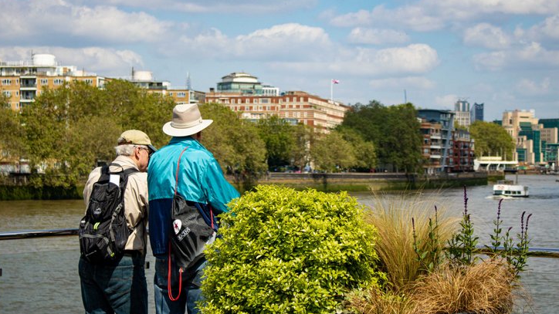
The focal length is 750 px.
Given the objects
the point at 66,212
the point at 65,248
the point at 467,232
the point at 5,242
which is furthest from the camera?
the point at 66,212

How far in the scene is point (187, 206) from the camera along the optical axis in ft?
15.6

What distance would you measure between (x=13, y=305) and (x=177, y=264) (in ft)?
6.47

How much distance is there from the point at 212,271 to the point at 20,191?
58.5 meters

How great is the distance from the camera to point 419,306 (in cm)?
439

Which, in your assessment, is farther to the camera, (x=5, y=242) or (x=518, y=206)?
(x=518, y=206)

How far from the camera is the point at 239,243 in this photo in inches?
166

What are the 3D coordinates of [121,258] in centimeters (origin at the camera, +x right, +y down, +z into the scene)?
(-108, 69, 511)

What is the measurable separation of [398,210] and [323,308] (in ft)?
3.84

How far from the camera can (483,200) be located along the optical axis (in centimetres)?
7176

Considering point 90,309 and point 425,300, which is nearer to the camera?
point 425,300

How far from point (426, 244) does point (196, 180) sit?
5.07 ft

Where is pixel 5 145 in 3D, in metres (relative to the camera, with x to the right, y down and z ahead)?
(-21.79, -0.92, 59.63)

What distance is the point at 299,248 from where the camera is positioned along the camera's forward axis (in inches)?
164

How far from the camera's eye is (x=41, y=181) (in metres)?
59.2

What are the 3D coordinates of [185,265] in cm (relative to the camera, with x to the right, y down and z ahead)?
(-60, 69, 477)

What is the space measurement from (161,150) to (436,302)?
2.04m

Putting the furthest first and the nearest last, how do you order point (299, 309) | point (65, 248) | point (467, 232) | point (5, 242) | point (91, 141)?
point (91, 141)
point (65, 248)
point (5, 242)
point (467, 232)
point (299, 309)

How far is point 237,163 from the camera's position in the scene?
3026 inches

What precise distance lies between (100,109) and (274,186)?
68.8 meters

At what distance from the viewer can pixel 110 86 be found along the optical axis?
2919 inches

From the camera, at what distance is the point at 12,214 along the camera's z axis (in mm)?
44895

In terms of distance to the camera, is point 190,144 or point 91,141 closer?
point 190,144
